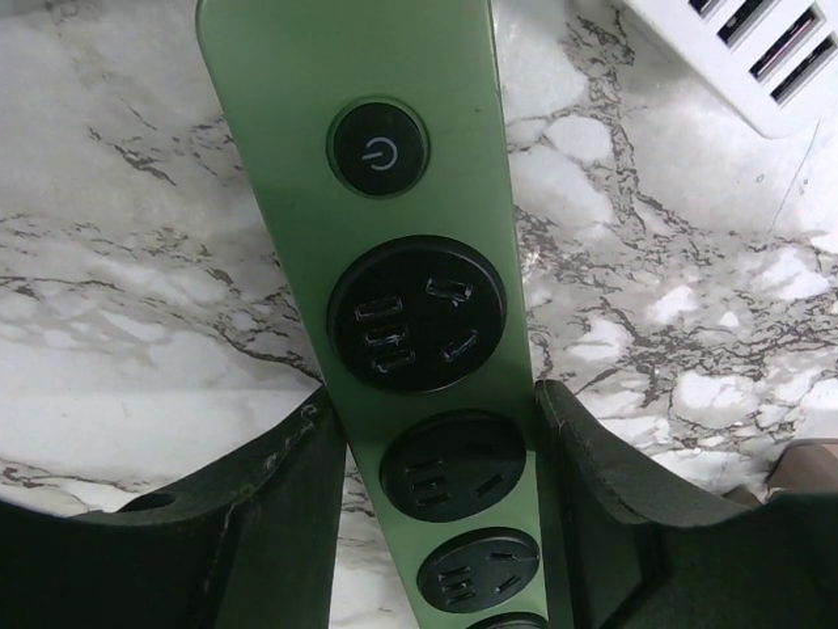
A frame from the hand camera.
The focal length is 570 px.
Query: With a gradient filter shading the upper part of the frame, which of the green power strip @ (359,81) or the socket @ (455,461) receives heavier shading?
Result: the green power strip
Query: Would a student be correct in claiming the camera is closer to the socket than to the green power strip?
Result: no
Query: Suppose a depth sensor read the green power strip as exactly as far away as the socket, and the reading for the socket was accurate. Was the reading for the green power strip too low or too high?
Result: too high
